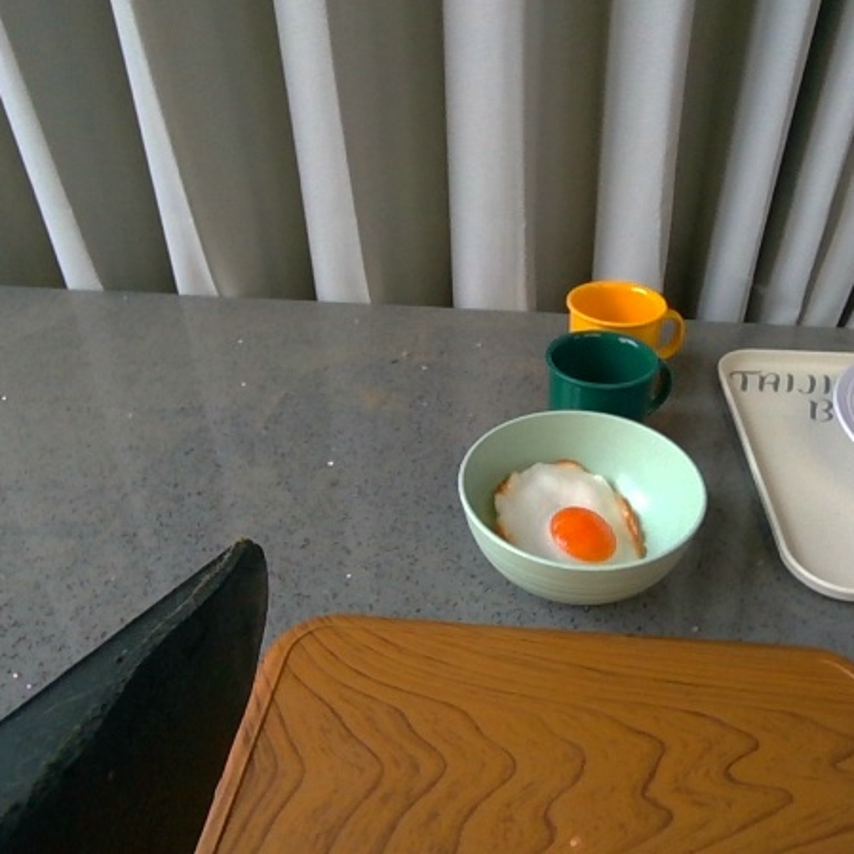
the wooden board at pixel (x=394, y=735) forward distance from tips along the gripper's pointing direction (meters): 0.132
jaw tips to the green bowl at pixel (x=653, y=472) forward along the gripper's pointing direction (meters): 0.281
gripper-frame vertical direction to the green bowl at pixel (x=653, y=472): down
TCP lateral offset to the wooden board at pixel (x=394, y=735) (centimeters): 5.2 to the left
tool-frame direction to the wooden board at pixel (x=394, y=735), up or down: down
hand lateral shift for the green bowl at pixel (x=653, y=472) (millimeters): 81 to the right
